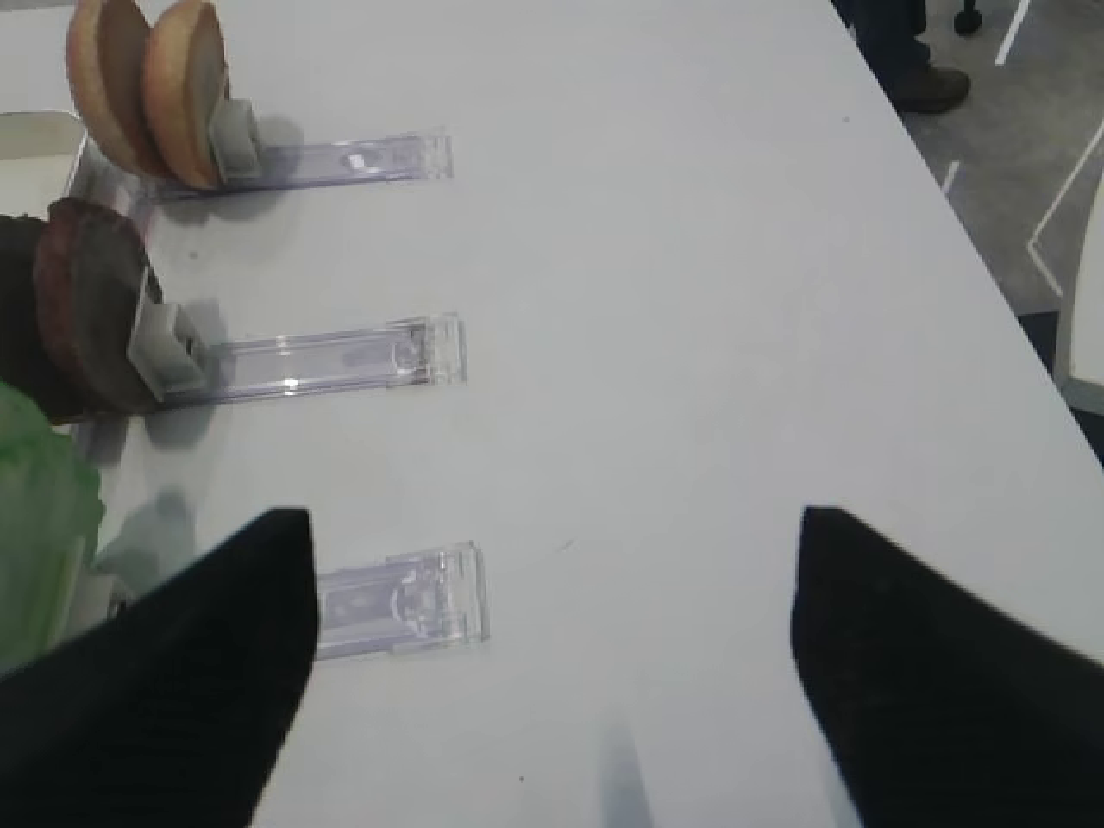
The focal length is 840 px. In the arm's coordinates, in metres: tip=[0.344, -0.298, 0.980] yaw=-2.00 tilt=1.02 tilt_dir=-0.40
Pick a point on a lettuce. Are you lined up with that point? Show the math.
Lettuce: at (35, 520)
Going straight down, the gripper lands at: (570, 813)
Error right in the image ≈ -0.150 m
Error up in the image ≈ 0.060 m
Image right, in the arm's axes = (cos(yaw), sin(yaw)) = (cos(-2.00), sin(-2.00)) = (-0.416, -0.909)
Image up, in the arm's axes = (-sin(yaw), cos(yaw)) = (0.909, -0.416)
Move = error right * image right + error up * image up = -0.150 * (-0.416, -0.909) + 0.060 * (0.909, -0.416) = (0.117, 0.111) m
Target = tip + move = (0.344, -0.298) + (0.117, 0.111) = (0.461, -0.187) m
Length of the move = sqrt(0.117^2 + 0.111^2) = 0.161 m
Lined up (within 0.02 m)? 0.161 >= 0.02, so no
